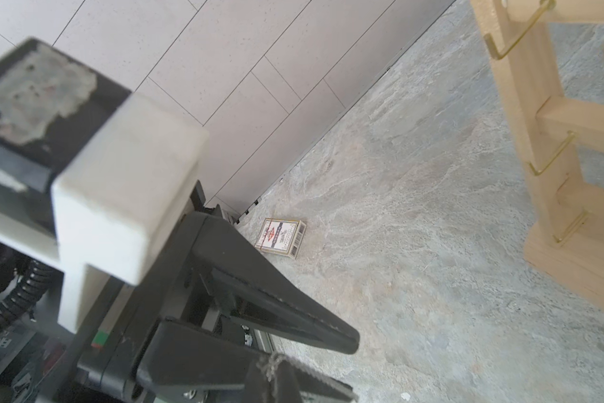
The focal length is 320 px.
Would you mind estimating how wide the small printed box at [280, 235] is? approx. 58 millimeters
